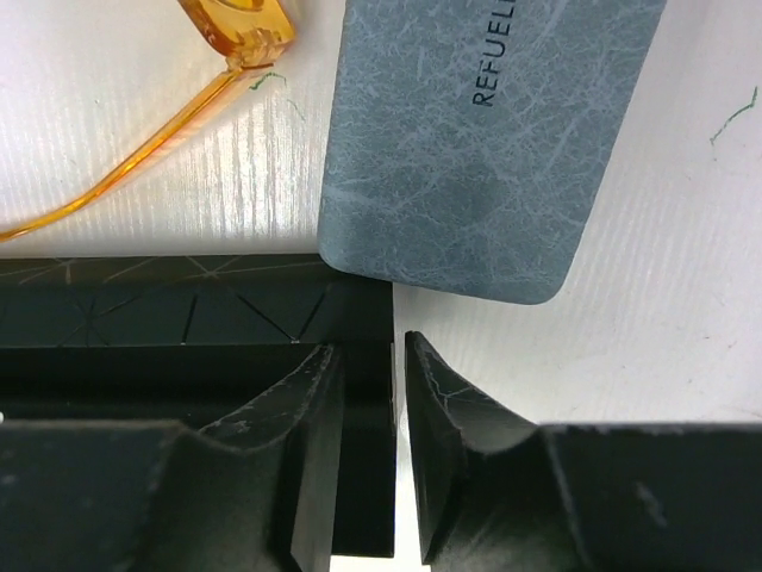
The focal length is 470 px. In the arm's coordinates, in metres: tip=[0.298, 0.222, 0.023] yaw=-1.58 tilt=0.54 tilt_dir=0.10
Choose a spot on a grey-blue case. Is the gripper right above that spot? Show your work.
Grey-blue case: at (480, 110)
Going straight down, the gripper lands at: (375, 340)
Offset right in the picture: about 0.025 m
Offset up in the picture: about 0.068 m
Picture right, in the arm's axes = (cos(yaw), sin(yaw)) = (cos(-1.58), sin(-1.58)) = (-0.009, -1.000)
Picture up, in the arm's axes = (-sin(yaw), cos(yaw)) = (1.000, -0.009)
Move = offset right * picture right + offset up * picture up = 0.025 * (-0.009, -1.000) + 0.068 * (1.000, -0.009) = (0.068, -0.026) m
New position = tip + move = (0.298, 0.222) + (0.068, -0.026) = (0.366, 0.196) m
Length of the move = sqrt(0.068^2 + (-0.026)^2) = 0.073 m
Lined up (within 0.02 m)? 0.073 >= 0.02, so no
